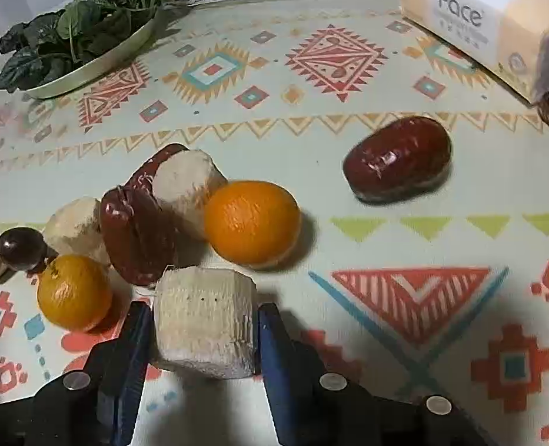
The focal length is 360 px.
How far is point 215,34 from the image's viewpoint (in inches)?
11.61

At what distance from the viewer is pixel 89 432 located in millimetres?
61

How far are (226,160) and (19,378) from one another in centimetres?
15.5

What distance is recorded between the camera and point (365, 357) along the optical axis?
0.391 feet

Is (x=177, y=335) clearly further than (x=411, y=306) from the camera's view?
No

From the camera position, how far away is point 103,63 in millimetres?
283

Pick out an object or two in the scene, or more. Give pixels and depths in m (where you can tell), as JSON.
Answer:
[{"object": "dark round fruit", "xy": [22, 246], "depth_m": 0.153}, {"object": "red date", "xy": [138, 236], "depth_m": 0.121}, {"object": "tissue pack", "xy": [494, 25]}]

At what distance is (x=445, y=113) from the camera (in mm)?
184

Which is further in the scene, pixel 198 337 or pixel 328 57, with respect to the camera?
pixel 328 57

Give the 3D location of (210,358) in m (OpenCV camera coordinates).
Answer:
(-0.017, 0.039, 0.099)

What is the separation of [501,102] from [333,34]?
0.14m

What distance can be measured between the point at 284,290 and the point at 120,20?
278mm

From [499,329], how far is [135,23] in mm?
361

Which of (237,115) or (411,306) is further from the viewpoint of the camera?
(237,115)

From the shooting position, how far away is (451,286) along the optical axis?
0.13 meters

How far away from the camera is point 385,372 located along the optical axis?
11.5 centimetres

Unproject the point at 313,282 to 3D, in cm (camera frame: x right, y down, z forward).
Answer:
(1.6, 2.3, 14.0)

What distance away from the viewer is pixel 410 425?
70 millimetres
